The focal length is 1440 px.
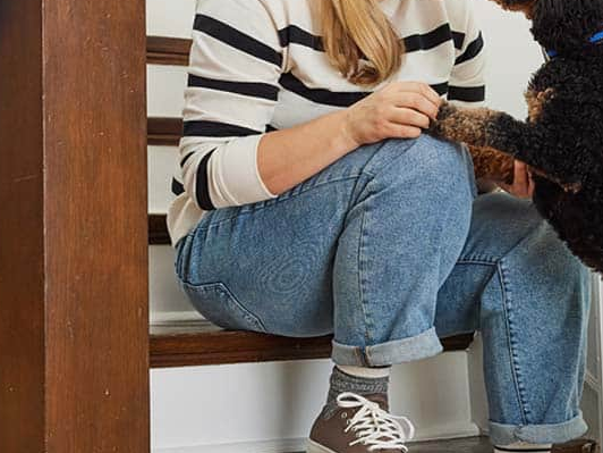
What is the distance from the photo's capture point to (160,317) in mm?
2267

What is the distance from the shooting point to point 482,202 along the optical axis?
213cm

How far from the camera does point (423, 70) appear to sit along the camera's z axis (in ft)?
7.00

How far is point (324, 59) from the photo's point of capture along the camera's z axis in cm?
205

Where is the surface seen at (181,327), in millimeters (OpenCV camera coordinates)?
(-175, 148, 2125)

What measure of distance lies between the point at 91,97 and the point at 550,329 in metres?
0.79

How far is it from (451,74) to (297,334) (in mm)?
476

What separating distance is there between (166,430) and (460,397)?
0.56 meters

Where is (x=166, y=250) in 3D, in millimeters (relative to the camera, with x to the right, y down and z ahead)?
(-213, 37, 2279)

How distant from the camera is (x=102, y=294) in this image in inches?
61.5

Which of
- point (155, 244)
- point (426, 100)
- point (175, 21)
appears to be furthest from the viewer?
point (175, 21)

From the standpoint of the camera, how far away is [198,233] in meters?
2.01

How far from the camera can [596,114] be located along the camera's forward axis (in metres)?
1.77

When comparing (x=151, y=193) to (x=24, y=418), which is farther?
(x=151, y=193)

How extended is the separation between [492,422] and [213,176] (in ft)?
1.74

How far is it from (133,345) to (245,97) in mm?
494

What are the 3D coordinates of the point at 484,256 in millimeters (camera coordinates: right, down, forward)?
(259, 42, 2041)

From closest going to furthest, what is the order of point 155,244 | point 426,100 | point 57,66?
1. point 57,66
2. point 426,100
3. point 155,244

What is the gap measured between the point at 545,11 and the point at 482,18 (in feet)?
2.36

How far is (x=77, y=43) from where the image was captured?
155 cm

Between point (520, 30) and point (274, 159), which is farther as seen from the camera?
point (520, 30)

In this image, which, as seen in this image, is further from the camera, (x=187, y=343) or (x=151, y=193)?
(x=151, y=193)

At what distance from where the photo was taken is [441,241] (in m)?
1.90
